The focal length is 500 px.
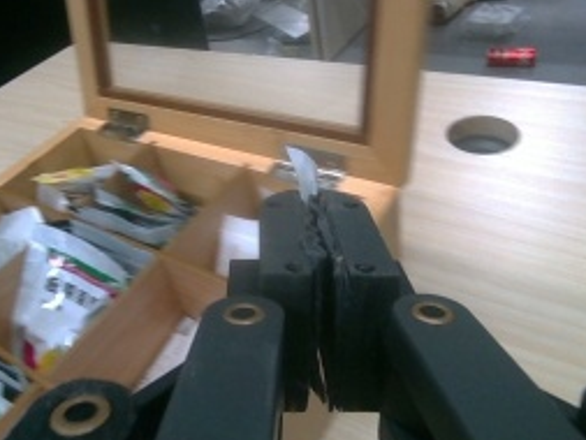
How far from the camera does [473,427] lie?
2.11 inches

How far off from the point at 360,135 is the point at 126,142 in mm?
151

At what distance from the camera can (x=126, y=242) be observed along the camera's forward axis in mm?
230

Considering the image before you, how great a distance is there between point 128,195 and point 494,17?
193.4cm

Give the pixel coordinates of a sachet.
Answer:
(304, 172)

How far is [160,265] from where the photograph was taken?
0.223 meters

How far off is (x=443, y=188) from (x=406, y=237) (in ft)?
0.169

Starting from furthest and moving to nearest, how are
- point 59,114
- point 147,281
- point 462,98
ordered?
point 59,114
point 462,98
point 147,281

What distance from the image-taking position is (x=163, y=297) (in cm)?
23.0

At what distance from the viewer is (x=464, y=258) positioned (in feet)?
0.966

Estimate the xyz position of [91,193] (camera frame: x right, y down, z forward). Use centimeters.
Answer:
(-10.7, -1.4, 26.0)

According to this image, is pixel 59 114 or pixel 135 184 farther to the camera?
pixel 59 114

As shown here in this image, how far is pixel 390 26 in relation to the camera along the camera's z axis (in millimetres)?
209

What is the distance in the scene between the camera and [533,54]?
62.74 inches

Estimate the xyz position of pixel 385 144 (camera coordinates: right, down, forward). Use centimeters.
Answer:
(4.2, -3.4, 23.1)

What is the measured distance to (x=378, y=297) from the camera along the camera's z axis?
0.263ft

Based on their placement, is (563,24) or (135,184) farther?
(563,24)

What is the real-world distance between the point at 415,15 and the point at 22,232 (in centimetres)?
21.7
